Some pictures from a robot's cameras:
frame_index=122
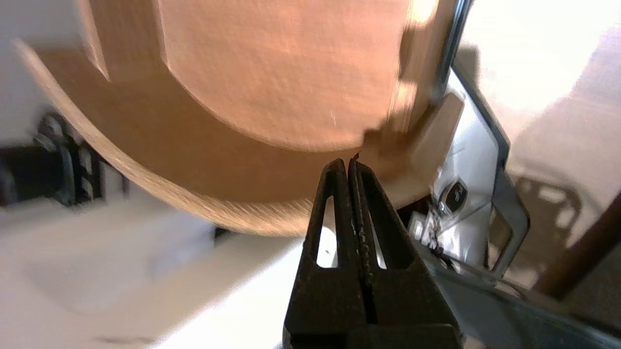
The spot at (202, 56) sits 30.2 cm from the camera.
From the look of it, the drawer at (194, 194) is 23.1 cm from the camera.
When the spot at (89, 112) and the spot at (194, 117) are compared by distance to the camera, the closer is the spot at (89, 112).
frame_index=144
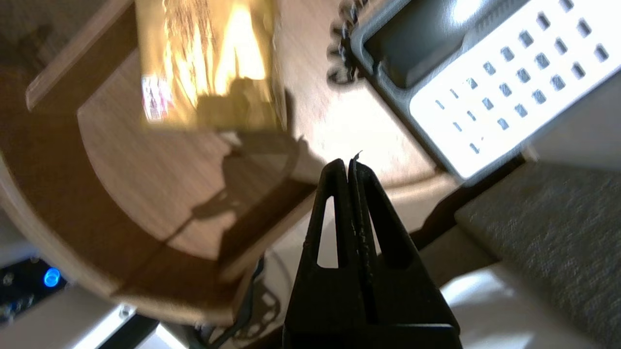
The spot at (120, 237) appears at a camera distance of 35.2 cm.
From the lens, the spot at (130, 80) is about 35.5 cm away.
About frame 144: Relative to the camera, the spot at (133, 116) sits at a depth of 36.6 cm.
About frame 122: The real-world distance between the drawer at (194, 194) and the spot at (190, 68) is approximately 15.1 cm.
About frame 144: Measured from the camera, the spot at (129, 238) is 36.1 cm away.
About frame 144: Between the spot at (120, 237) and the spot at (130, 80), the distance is 18.0 cm.
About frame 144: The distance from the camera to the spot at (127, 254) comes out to 34.4 cm.
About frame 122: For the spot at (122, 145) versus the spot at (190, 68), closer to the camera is the spot at (122, 145).
